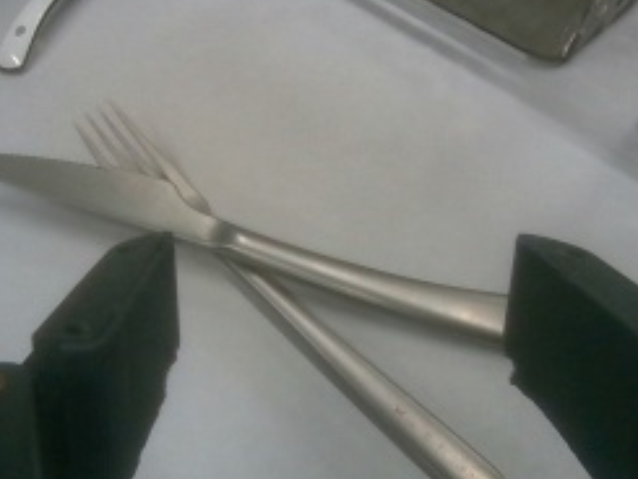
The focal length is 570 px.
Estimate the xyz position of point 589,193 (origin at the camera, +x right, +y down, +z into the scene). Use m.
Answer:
(0.098, -0.017, 0.211)

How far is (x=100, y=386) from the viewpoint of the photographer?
66mm

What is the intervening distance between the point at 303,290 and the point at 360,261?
0.02 m

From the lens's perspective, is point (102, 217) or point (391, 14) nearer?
point (102, 217)

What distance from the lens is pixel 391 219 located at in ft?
0.69

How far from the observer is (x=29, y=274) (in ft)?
0.67

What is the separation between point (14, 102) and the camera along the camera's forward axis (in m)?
0.25

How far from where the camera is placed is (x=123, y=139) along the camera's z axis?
0.775 feet

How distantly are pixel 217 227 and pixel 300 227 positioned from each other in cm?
3.2

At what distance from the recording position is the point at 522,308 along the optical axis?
0.323 ft

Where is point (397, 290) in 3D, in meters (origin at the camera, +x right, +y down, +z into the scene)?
(0.025, 0.016, 0.185)

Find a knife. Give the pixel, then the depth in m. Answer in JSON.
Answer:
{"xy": [261, 243], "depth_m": 0.193}

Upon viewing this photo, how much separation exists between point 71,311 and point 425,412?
0.403 ft

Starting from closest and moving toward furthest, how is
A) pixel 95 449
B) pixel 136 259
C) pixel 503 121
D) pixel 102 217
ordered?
pixel 95 449
pixel 136 259
pixel 102 217
pixel 503 121

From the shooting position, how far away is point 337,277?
0.19 m

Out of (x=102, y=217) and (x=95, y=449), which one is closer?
(x=95, y=449)

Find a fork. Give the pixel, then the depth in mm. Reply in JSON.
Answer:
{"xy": [365, 399], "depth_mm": 172}

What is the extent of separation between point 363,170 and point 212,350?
90mm

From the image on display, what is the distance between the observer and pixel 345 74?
0.824 ft
